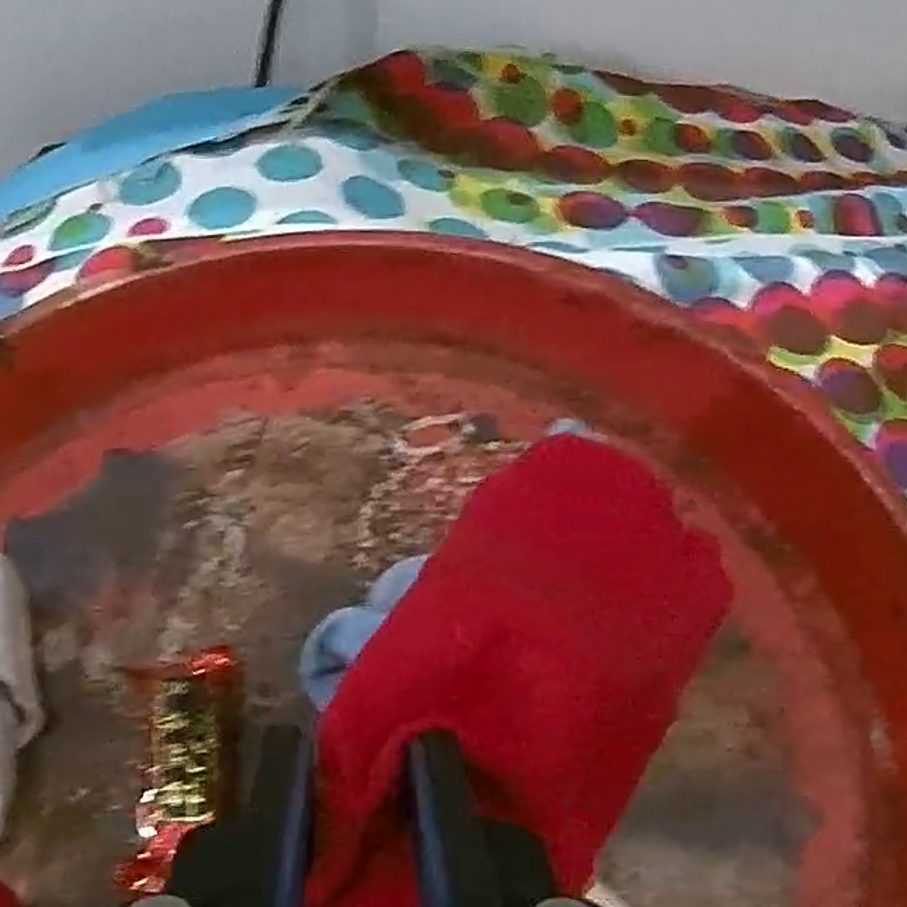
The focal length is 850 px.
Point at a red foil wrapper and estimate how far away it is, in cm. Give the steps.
Location: (189, 696)
Opposite edges: (146, 766), (233, 775)
Apparent size = √((233 − 146)² + (775 − 766)²) = 87 px
Actual size ≈ 1.9 cm
Distance from the camera = focal length × actual size / apparent size = 850 × 1.9 / 87 = 18.6 cm
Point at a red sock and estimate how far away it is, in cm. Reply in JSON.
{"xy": [576, 690], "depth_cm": 12.8}
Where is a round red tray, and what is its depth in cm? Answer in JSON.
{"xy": [205, 445], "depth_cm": 25.4}
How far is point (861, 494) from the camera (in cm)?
19.0
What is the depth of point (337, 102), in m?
0.311
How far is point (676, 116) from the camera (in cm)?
33.9
